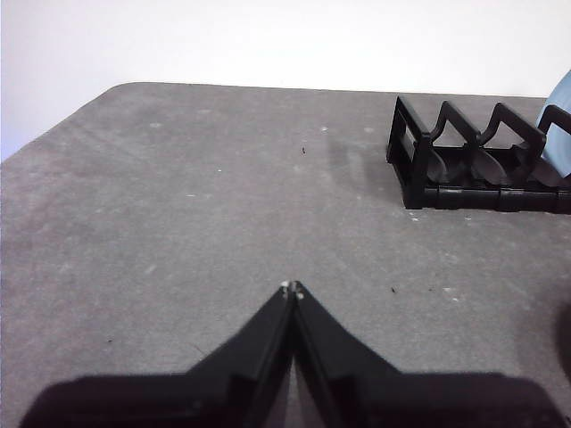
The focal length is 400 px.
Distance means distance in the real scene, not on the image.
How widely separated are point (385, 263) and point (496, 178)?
0.171 m

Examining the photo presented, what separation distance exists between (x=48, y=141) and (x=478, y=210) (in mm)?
513

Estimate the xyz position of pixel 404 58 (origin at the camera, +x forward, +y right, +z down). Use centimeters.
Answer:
(72.6, 20.1, -27.9)

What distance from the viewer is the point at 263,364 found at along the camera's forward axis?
8.2 centimetres

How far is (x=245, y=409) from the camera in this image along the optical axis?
66 mm

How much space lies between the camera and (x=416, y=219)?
38.2cm

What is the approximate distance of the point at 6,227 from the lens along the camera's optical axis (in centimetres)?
35.6

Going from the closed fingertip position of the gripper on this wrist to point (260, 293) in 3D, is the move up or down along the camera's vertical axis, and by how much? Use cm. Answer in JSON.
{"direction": "down", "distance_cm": 3.1}

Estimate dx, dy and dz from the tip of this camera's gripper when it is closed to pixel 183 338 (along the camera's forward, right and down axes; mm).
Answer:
(128, -70, 53)

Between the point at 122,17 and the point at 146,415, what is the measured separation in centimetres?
79.0

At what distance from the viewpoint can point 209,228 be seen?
36.2 centimetres

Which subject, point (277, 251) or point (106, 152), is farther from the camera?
point (106, 152)

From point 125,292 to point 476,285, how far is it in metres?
0.261

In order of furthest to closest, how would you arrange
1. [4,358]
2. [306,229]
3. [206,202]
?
[206,202] → [306,229] → [4,358]

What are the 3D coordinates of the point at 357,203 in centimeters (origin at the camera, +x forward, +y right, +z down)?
(40.5, 6.5, -1.1)

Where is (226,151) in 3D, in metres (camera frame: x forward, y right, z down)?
(0.504, -0.082, -0.079)

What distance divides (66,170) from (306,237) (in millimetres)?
287

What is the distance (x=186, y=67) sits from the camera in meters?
0.739

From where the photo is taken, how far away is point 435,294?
0.984ft

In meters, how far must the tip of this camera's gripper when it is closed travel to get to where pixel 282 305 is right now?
0.021

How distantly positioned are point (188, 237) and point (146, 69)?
516mm

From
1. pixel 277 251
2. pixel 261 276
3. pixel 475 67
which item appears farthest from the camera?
pixel 475 67

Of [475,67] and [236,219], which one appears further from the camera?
[475,67]

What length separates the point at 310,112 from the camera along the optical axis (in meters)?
0.636

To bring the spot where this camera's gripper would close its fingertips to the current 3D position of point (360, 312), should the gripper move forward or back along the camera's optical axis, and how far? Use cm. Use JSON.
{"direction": "forward", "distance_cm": 15.1}

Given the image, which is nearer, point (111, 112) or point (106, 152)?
point (106, 152)

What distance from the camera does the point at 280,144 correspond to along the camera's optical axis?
52.5 centimetres
